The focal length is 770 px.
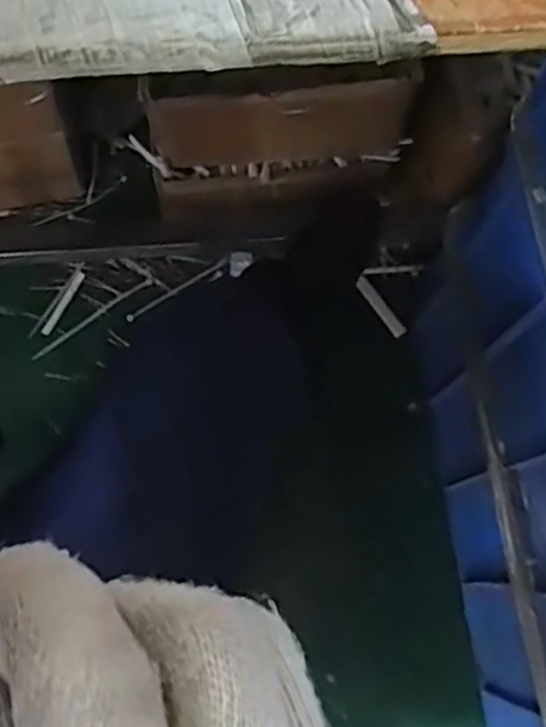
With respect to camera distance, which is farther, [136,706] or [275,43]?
[275,43]

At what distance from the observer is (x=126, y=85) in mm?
1063

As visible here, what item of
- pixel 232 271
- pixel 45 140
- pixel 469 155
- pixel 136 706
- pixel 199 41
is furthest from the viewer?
pixel 232 271

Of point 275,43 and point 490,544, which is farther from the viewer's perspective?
point 490,544

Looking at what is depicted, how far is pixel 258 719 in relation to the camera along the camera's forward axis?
16.3 cm

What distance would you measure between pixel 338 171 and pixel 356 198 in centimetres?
4.3

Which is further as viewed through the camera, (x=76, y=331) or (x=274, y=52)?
(x=76, y=331)

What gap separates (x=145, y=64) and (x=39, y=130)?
2.244 ft

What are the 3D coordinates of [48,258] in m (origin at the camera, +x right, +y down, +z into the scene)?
(-0.297, -0.141, 0.996)

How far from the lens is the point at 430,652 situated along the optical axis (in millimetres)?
1085

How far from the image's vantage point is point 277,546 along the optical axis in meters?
1.15

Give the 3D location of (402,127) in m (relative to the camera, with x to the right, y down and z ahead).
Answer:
(0.169, -0.308, 0.974)

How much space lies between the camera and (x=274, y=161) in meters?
0.99

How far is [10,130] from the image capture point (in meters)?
0.95

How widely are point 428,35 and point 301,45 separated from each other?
64 mm

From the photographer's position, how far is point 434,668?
1082 millimetres

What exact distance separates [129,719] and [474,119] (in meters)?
0.83

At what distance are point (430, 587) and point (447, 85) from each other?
63.7 cm

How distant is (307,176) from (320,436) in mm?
393

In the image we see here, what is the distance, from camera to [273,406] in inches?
47.96

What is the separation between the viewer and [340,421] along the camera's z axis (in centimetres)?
120.5

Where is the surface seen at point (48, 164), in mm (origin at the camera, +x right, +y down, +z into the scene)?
(-328, -290, 1071)

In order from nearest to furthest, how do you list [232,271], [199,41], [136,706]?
[136,706] < [199,41] < [232,271]
